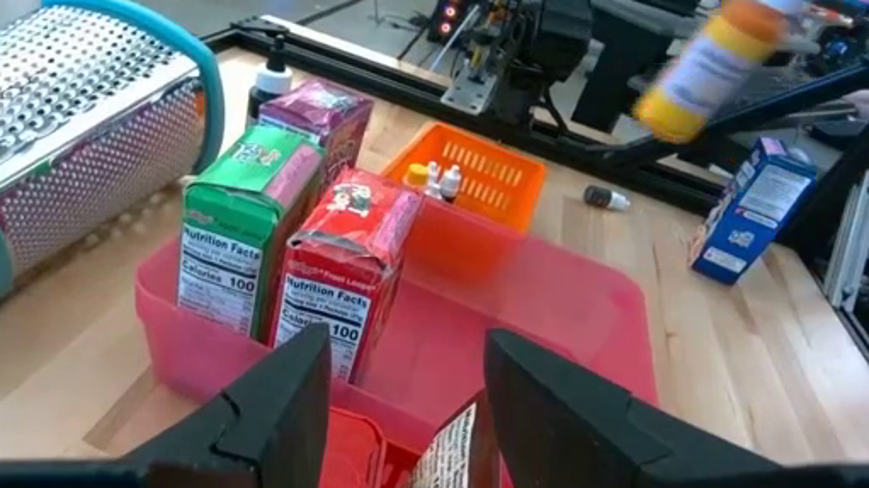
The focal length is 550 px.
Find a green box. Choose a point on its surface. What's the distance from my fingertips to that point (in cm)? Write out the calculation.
Where the fingertips would meet: at (409, 348), depth ≈ 11.0 cm
Green box: at (249, 196), depth ≈ 21.7 cm
Ahead = object depth - fingertip depth = 21.7 - 11.0 = 10.7 cm
Right of the fingertips ≈ -5.3 cm
Down from the fingertips ≈ -4.1 cm
Straight-line distance = sqrt(ahead^2 + right^2 + down^2) = sqrt(10.7^2 + (-5.3)^2 + (-4.1)^2) = 12.6 cm
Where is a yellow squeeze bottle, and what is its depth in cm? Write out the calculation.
Pixel: (737, 41)
Opposite edges: (704, 27), (751, 69)
Span in pixels = sqrt((751 - 704)^2 + (69 - 27)^2) = 63 px
True span ≈ 3.3 cm
Depth = focal length * true span / span in pixels = 550 * 3.3 / 63 = 28.8 cm
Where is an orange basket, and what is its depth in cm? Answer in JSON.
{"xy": [502, 172], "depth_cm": 50.6}
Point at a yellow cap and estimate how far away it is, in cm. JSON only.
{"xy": [415, 169], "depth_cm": 40.8}
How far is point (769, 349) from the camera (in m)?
0.45
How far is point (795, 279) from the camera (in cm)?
56.4
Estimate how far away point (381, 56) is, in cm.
81.5
